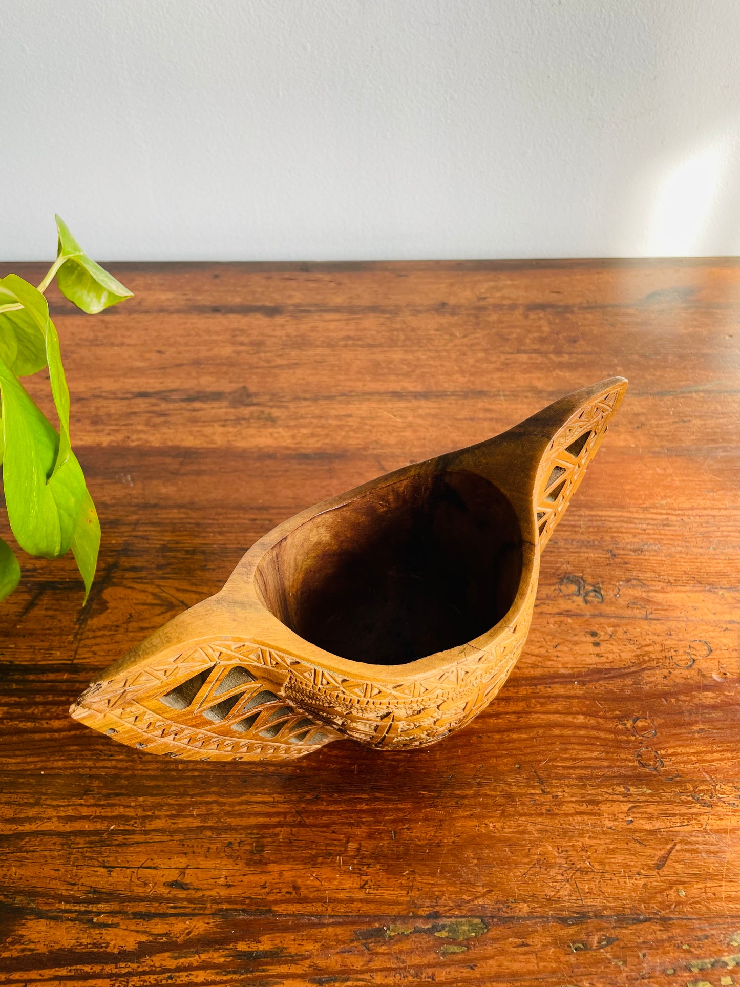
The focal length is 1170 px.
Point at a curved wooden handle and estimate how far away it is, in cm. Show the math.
Location: (572, 448)
Edges: (541, 549), (612, 377)
Size in pixels = sqrt((612 - 541)^2 + (549 - 377)^2) = 186 px
Actual size ≈ 7.5 cm
Distance = focal length * actual size / size in pixels = 1170 * 7.5 / 186 = 47.2 cm
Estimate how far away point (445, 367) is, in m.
0.654
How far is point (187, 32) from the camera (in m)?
0.725
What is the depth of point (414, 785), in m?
0.442
